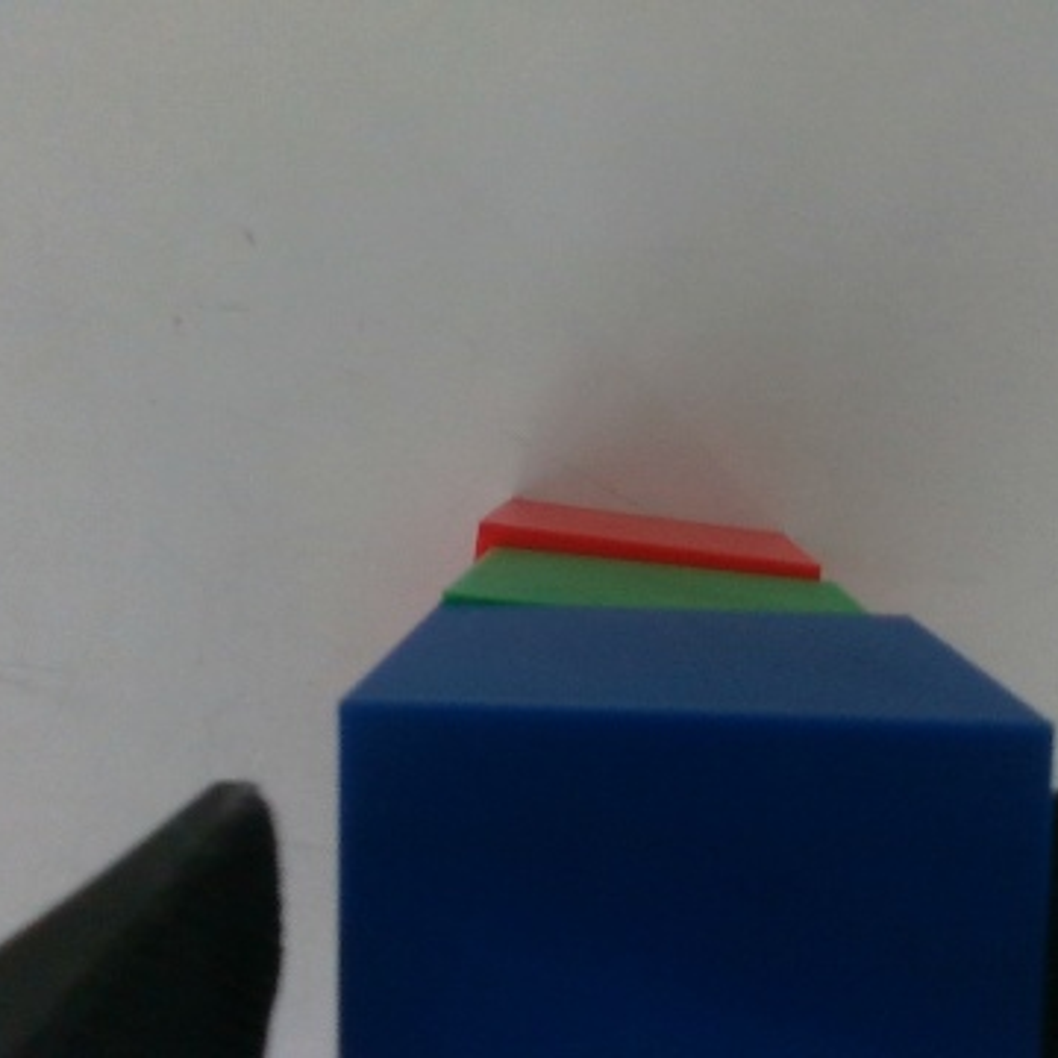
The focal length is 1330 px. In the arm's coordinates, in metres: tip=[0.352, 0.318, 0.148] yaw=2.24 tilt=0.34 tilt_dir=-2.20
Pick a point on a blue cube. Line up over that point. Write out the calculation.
Blue cube: pixel (689, 853)
Spot straight below the gripper: (653, 880)
Offset right in the picture ≈ 0.004 m
Offset up in the picture ≈ 0.008 m
Picture right, in the arm's axes = (cos(yaw), sin(yaw)) = (cos(2.24), sin(2.24)) = (-0.620, 0.784)
Picture up, in the arm's axes = (-sin(yaw), cos(yaw)) = (-0.784, -0.620)
Move = offset right × picture right + offset up × picture up = 0.004 × (-0.620, 0.784) + 0.008 × (-0.784, -0.620) = (-0.009, -0.002) m
Target = tip + move = (0.352, 0.318) + (-0.009, -0.002) = (0.343, 0.316) m
Length of the move = √((-0.009)² + (-0.002)²) = 0.009 m
Lined up before moving (within 0.02 m)? 0.009 < 0.02, so yes
